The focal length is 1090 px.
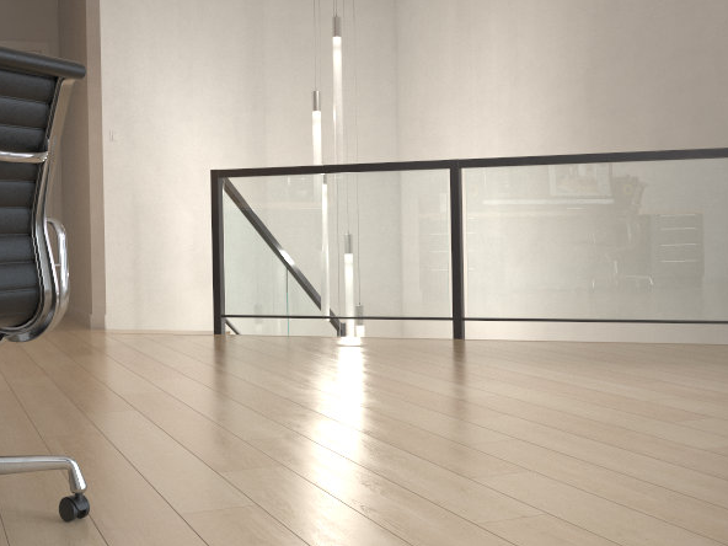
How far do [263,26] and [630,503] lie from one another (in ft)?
24.3

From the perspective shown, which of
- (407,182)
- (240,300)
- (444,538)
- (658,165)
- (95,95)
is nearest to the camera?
(444,538)

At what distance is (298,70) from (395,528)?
24.4ft

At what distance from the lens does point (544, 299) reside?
590 centimetres

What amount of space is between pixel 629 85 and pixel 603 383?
2792 mm

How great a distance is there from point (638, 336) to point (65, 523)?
4.71 m

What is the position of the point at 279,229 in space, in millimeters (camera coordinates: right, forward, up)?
(-500, 6507, 261)

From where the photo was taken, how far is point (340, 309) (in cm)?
637

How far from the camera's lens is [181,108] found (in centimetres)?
804

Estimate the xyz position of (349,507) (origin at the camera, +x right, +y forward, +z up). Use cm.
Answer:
(-3, 247, -52)

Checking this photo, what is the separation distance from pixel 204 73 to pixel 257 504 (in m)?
6.26

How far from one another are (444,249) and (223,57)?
131 inches

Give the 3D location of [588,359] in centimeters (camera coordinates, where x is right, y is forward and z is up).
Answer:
(104, 502, -40)

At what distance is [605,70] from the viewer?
671 centimetres

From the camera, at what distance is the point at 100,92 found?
23.5 feet

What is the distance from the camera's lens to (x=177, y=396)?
13.8ft

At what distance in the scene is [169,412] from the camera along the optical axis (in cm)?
383

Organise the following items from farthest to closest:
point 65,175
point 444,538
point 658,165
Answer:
point 65,175, point 658,165, point 444,538

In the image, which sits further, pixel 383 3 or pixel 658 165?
pixel 383 3

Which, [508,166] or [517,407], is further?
[508,166]

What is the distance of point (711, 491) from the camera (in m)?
2.52

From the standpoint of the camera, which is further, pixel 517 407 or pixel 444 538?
pixel 517 407

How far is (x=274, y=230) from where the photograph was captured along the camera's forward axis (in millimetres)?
6521
